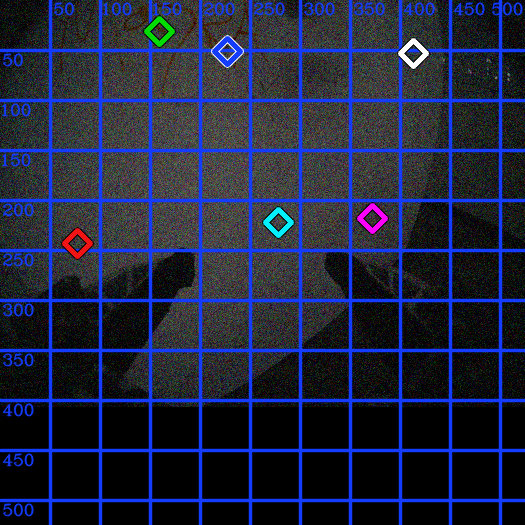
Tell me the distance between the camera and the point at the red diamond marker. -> 19.8 centimeters
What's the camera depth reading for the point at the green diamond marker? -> 17.1 centimeters
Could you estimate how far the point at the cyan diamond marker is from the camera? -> 36.8 centimeters
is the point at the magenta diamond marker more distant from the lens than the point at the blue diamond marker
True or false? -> true
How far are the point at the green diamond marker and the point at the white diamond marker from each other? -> 60.3 centimeters
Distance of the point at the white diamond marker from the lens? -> 41.7 centimeters
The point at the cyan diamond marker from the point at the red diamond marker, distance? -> 30.0 centimeters
